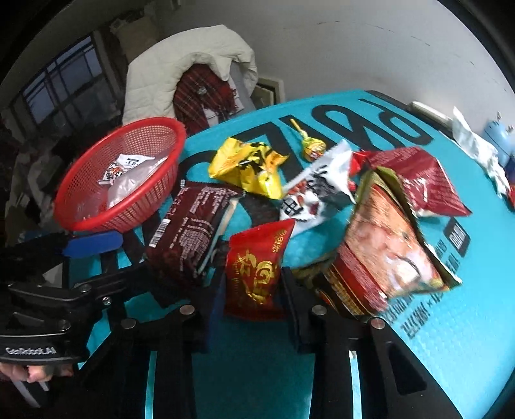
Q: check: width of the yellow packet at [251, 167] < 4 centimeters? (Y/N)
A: N
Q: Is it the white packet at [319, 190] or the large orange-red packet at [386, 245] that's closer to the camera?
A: large orange-red packet
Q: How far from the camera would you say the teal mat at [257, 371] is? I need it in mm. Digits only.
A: 99
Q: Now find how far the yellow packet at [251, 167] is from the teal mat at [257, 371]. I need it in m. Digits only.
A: 0.154
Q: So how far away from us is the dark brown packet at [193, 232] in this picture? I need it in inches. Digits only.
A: 5.6
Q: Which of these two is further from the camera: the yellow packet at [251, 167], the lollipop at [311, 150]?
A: lollipop
